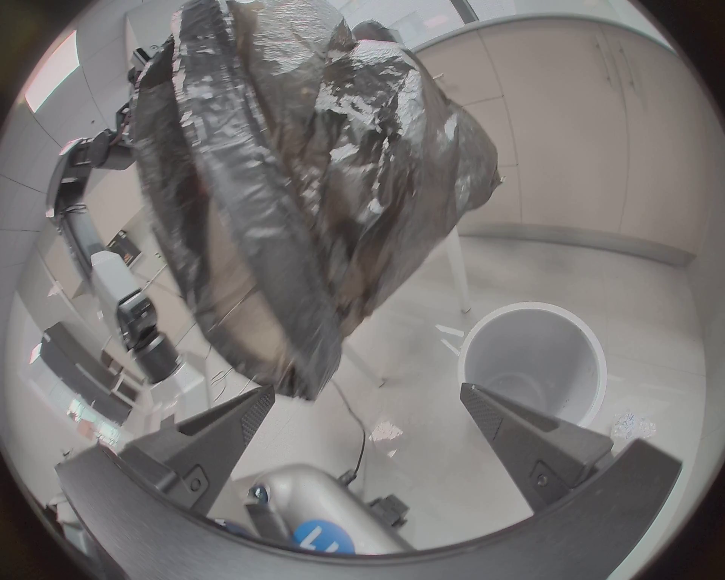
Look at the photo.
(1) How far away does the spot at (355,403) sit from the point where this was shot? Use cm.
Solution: 55.5 centimeters
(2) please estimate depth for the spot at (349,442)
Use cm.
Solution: 46.5 centimeters
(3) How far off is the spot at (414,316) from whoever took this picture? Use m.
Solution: 0.706 meters
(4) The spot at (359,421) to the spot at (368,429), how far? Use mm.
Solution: 39 millimeters
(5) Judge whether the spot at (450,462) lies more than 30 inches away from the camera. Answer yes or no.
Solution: no
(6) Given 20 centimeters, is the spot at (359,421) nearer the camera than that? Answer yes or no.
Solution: no
